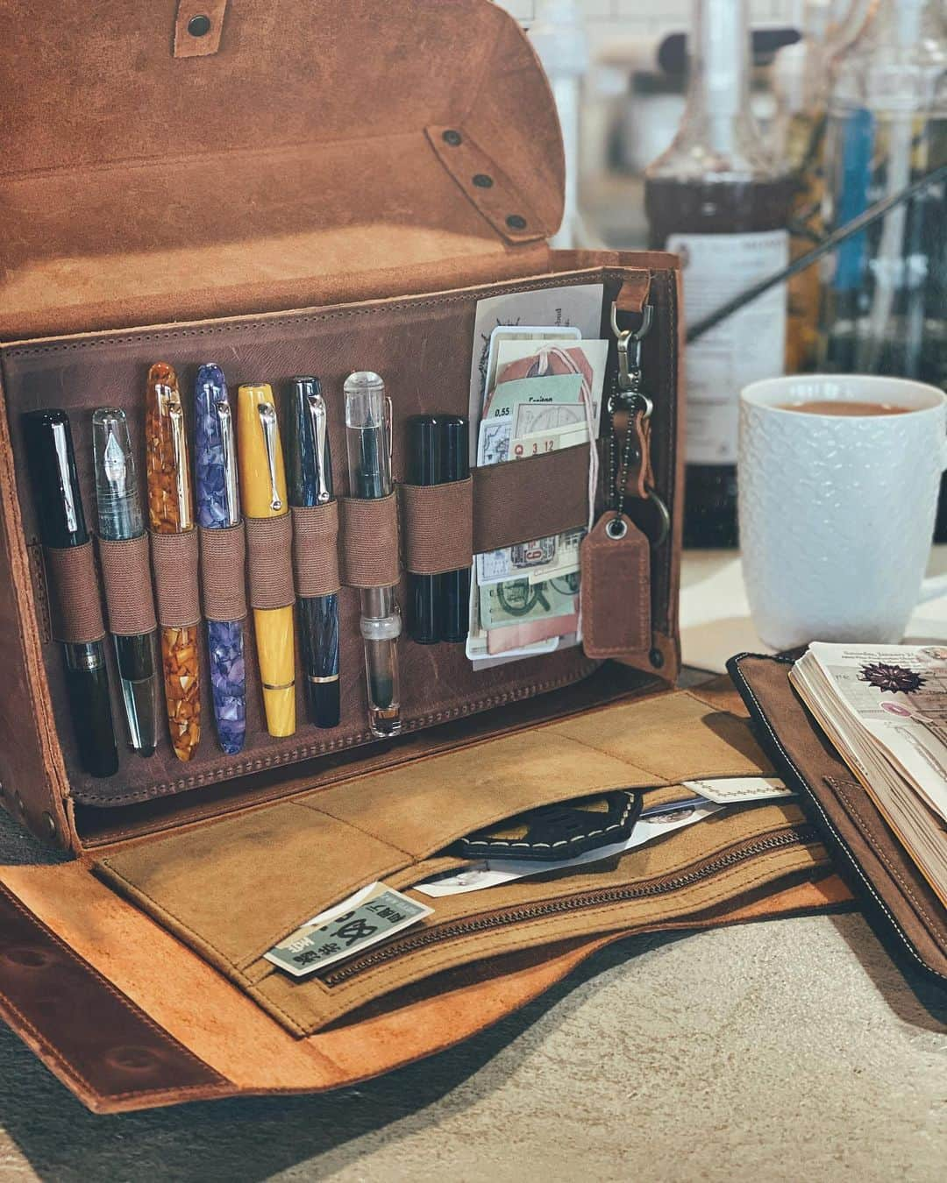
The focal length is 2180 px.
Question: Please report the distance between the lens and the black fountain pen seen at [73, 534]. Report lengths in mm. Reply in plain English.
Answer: Depth: 772 millimeters.

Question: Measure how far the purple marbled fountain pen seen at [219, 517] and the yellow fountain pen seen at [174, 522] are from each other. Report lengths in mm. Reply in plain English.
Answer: Roughly 17 millimeters.

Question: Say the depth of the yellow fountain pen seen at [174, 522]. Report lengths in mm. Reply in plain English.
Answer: It's roughly 794 millimeters from the lens.

